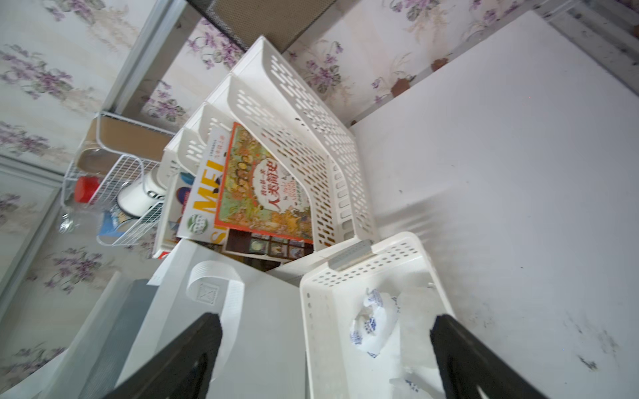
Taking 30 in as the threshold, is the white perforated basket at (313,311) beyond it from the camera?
No.
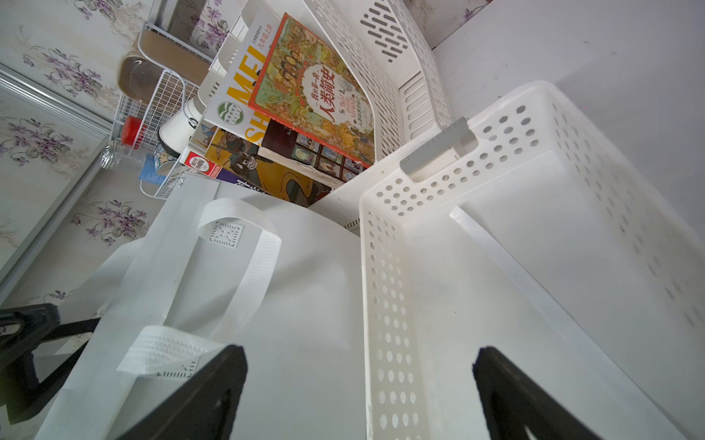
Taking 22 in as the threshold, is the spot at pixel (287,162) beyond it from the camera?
No.
